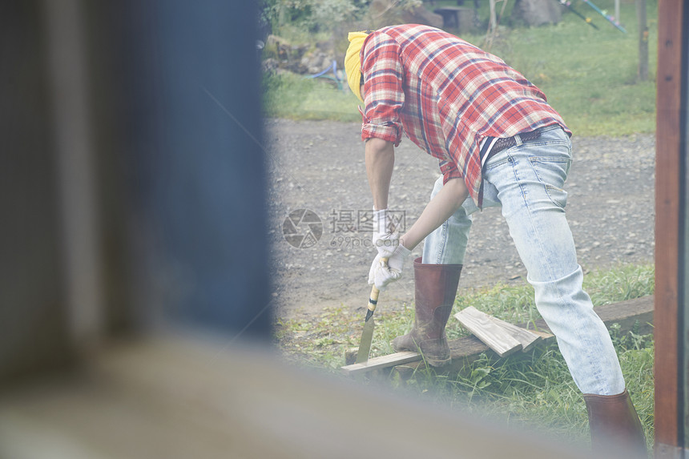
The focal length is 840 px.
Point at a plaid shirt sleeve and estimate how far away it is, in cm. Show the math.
Location: (382, 88)
Edge pixels: (380, 32), (384, 139)
Size in the image = √((384 - 380)² + (139 - 32)²) = 107 px
True size ≈ 33.1 cm
Depth = focal length · true size / size in the image = 840 · 33.1 / 107 = 259.9 cm
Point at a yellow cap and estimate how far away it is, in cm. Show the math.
Location: (354, 62)
Edge pixels: (354, 94), (355, 32)
Size in the image = √((355 - 354)² + (94 - 32)²) = 62 px
True size ≈ 19.5 cm
Depth = focal length · true size / size in the image = 840 · 19.5 / 62 = 264.2 cm
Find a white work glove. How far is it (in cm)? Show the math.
Location: (384, 234)
Edge pixels: (380, 210), (388, 256)
Size in the image = √((388 - 380)² + (256 - 210)²) = 47 px
True size ≈ 14.9 cm
Depth = focal length · true size / size in the image = 840 · 14.9 / 47 = 266.3 cm
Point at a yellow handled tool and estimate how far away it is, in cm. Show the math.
Location: (368, 324)
Edge pixels: (360, 363), (382, 258)
Size in the image = √((382 - 360)² + (363 - 258)²) = 107 px
True size ≈ 34.7 cm
Depth = focal length · true size / size in the image = 840 · 34.7 / 107 = 272.4 cm
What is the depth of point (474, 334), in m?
2.545
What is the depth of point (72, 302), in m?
3.107
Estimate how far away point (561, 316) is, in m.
2.337
